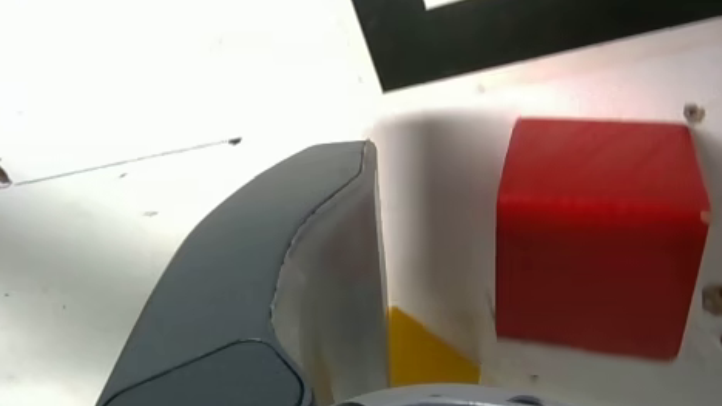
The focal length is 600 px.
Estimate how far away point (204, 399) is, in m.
0.070
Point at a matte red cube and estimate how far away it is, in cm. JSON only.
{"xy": [605, 201], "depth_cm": 11.8}
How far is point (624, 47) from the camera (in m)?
0.137
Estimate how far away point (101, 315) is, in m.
0.261
